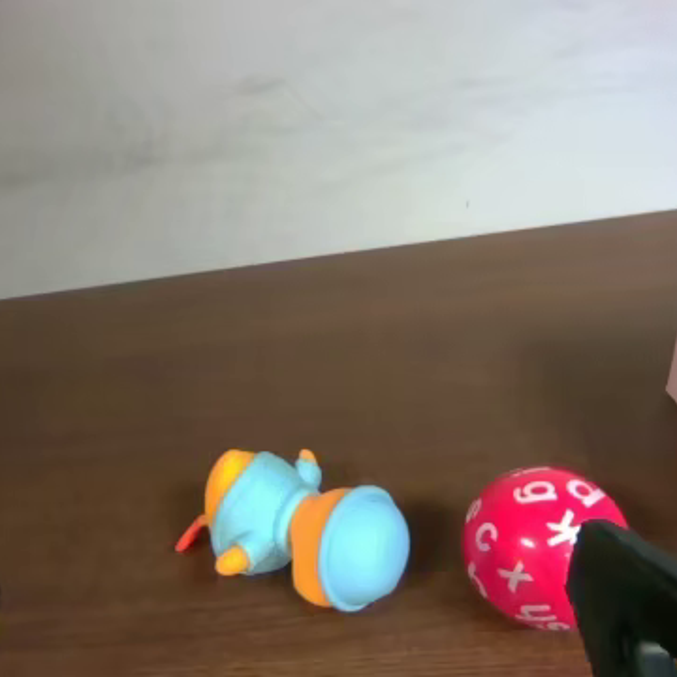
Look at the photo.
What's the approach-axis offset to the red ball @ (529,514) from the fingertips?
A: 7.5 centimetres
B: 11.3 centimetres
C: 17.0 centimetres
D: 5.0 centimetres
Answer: B
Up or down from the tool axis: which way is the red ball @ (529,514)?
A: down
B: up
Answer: A
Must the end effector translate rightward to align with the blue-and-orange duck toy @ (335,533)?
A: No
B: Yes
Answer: B
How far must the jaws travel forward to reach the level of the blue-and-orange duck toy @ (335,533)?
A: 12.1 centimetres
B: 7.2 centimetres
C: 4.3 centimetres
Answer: A
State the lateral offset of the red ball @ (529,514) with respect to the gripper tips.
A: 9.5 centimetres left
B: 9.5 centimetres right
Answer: B
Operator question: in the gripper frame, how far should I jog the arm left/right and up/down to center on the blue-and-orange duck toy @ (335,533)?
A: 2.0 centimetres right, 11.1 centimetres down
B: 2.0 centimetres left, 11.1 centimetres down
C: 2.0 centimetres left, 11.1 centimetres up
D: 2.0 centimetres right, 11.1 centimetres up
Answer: A
